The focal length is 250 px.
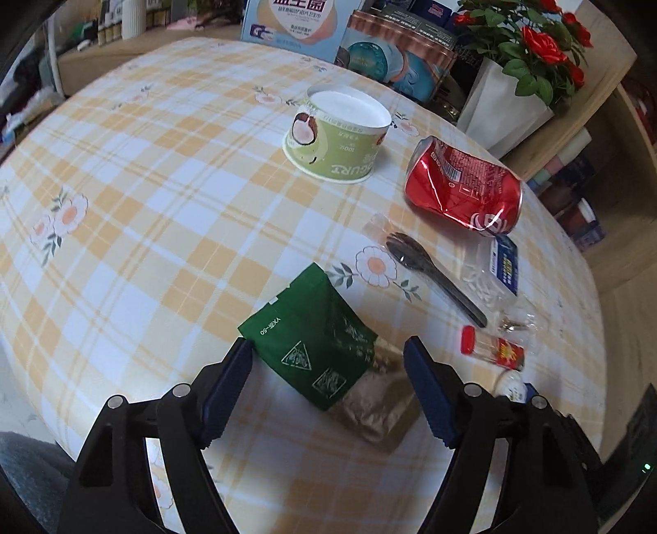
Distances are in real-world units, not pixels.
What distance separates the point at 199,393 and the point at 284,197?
13.9cm

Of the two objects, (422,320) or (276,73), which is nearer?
(422,320)

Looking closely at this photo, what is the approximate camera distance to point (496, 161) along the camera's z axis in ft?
1.16

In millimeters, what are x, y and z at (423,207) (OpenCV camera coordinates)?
(76, -51, 183)

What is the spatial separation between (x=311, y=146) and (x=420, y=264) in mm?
118

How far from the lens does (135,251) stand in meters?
0.12

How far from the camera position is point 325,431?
0.12 metres

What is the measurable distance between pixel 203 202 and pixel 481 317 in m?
0.22

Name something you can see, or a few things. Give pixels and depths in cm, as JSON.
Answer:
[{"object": "crushed can", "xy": [464, 193], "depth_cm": 17.5}, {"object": "table", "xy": [136, 197], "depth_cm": 13.6}, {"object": "spoon", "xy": [431, 275], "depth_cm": 17.7}, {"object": "yogurt cup", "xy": [339, 136], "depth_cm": 15.9}, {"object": "green packet", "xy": [316, 353], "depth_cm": 11.7}]

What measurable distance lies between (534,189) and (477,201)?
0.43m

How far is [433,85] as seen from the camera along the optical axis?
32.4cm

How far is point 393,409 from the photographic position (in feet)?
0.43

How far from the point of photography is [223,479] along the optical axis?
8.9 cm

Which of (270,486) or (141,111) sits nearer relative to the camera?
(270,486)

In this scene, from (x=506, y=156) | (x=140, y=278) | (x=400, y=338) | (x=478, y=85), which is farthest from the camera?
(x=506, y=156)

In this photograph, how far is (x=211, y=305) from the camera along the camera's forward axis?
0.13m

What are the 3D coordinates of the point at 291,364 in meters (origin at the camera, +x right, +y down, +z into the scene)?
(-0.017, 0.044, 0.116)

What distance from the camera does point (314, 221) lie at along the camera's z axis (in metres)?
0.17
